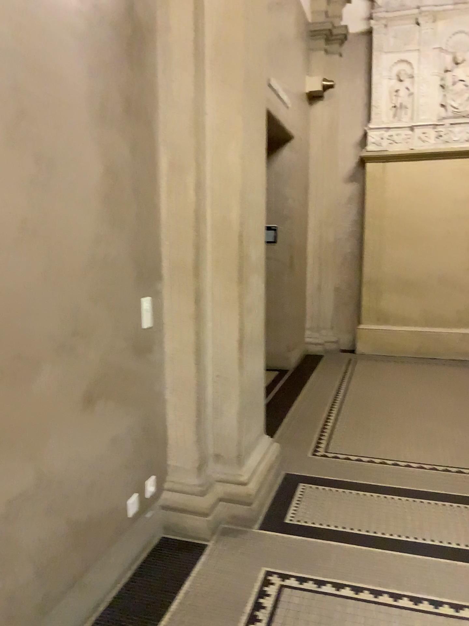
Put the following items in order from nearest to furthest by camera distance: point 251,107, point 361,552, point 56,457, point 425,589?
point 56,457 < point 425,589 < point 361,552 < point 251,107

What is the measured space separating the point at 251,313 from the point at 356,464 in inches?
53.4

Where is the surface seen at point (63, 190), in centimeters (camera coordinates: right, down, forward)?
(-60, -42, 182)

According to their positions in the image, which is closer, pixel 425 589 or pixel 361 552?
pixel 425 589

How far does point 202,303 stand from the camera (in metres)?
2.72

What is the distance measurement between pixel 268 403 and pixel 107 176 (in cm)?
309

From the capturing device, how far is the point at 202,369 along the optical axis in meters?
2.78

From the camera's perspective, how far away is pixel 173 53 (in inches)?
97.0

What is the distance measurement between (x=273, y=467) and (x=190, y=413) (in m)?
0.82

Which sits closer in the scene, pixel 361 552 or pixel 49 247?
pixel 49 247

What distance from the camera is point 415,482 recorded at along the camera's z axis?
10.7 feet

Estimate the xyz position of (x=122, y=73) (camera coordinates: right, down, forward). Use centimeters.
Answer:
(-47, -99, 218)

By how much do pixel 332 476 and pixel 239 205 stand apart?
182 centimetres

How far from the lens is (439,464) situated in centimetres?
348

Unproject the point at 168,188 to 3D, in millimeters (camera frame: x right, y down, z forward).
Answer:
(-324, -594, 2521)

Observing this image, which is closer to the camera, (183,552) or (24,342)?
(24,342)

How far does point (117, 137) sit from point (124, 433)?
1270 millimetres

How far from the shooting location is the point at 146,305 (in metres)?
2.48

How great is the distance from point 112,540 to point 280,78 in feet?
11.1

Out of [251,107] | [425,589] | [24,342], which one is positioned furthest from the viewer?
[251,107]

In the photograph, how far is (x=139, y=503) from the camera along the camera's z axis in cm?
248

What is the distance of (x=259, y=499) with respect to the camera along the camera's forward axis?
284cm

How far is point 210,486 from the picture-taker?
2.77 metres
